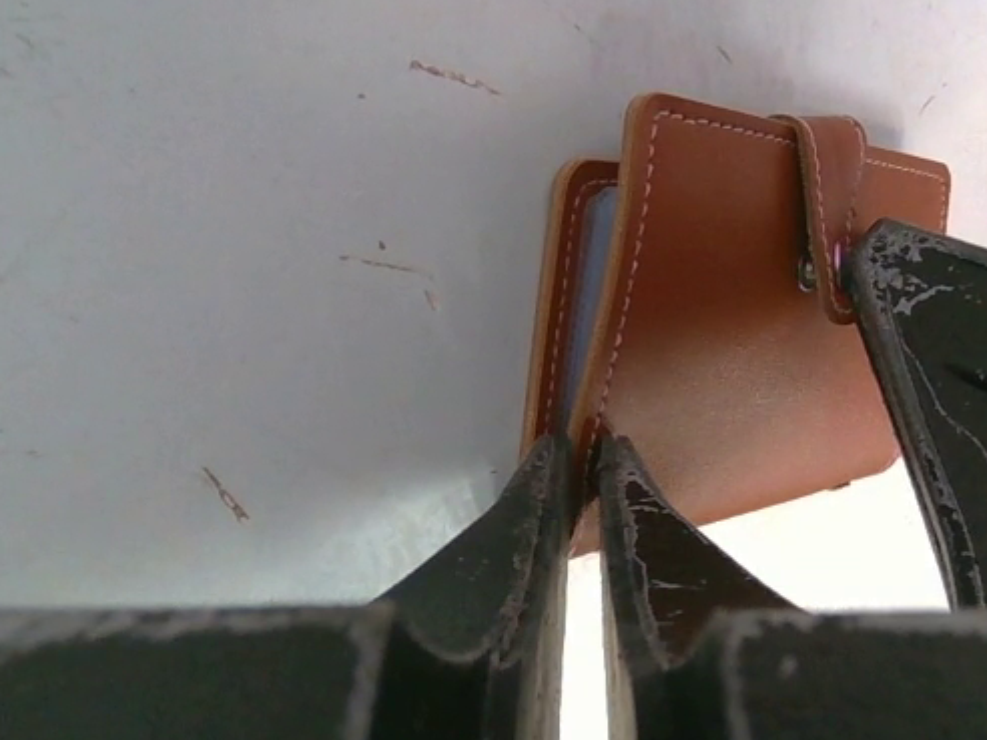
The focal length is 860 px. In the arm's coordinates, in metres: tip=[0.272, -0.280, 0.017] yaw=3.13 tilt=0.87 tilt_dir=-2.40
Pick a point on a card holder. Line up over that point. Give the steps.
Card holder: pixel (697, 359)
Where the gripper would land: (550, 434)
Gap right in the picture ≈ 0.023 m
Gap up in the picture ≈ 0.012 m
Picture right, in the arm's axes = (cos(yaw), sin(yaw)) = (cos(3.13), sin(3.13)) = (-1.000, 0.012)
Picture up, in the arm's axes = (-sin(yaw), cos(yaw)) = (-0.012, -1.000)
Move = gap right * picture right + gap up * picture up = 0.023 * (-1.000, 0.012) + 0.012 * (-0.012, -1.000) = (-0.023, -0.012) m
Target = tip + move = (0.272, -0.280) + (-0.023, -0.012) = (0.249, -0.292) m
Length of the move = sqrt((-0.023)^2 + (-0.012)^2) = 0.026 m
Lined up before the move (within 0.02 m)? 0.026 >= 0.02, so no
